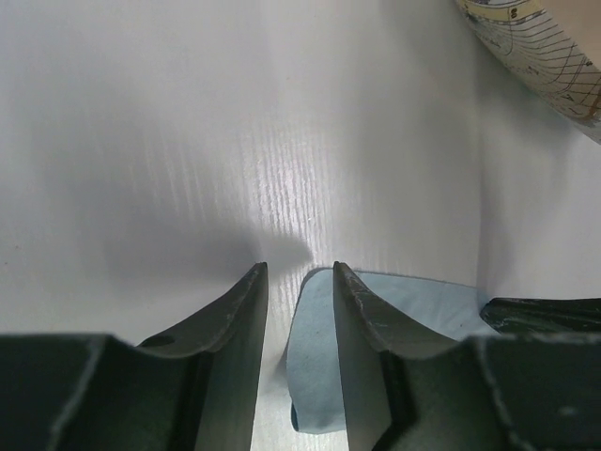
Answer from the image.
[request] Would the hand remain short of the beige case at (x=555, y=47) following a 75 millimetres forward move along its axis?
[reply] no
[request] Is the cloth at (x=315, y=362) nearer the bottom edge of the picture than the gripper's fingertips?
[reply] yes
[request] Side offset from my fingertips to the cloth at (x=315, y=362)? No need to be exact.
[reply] right 8 millimetres
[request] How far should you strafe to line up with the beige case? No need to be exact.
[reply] right 93 millimetres
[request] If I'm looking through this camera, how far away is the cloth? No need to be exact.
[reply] around 169 millimetres
